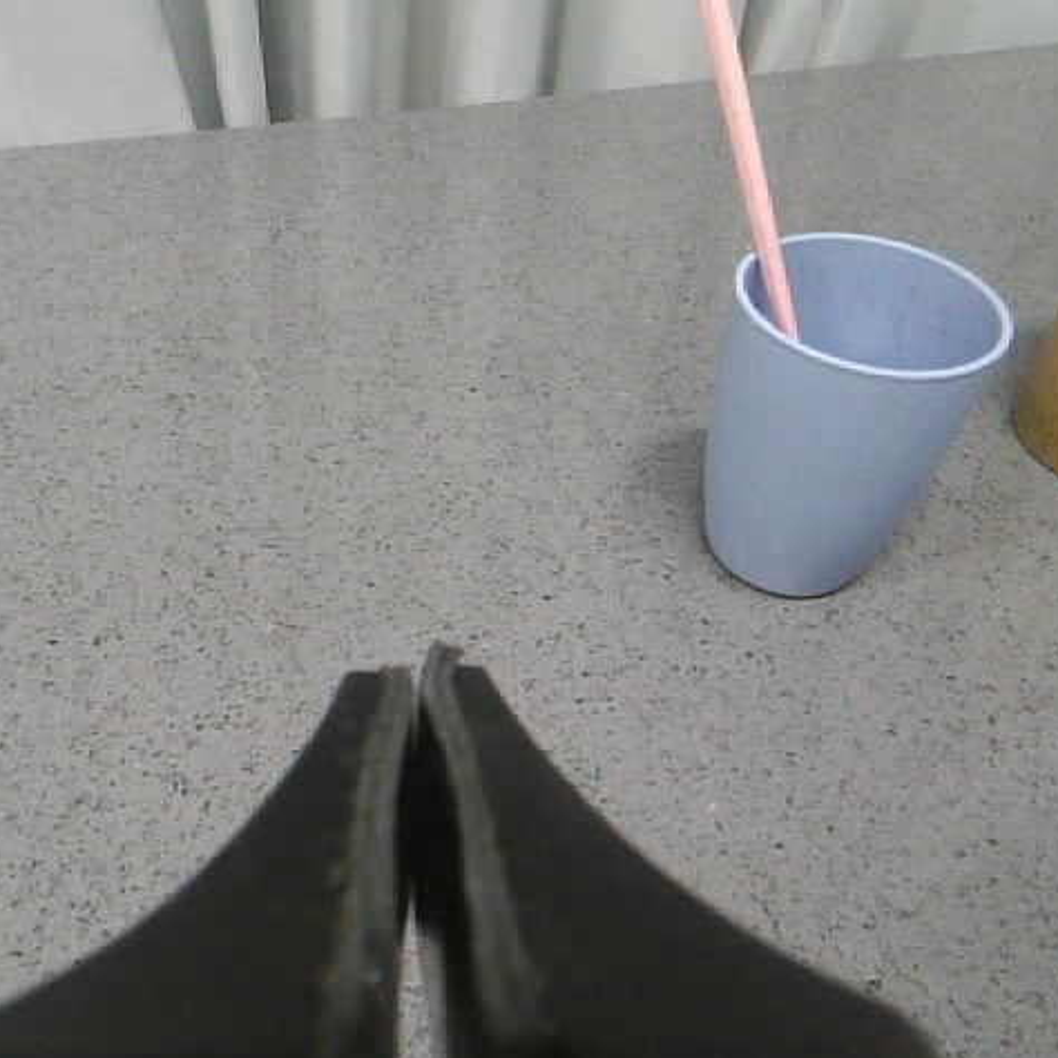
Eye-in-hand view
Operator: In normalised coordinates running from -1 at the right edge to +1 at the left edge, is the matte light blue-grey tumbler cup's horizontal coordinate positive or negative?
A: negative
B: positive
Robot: A
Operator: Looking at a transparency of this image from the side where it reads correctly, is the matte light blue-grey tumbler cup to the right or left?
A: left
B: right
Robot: B
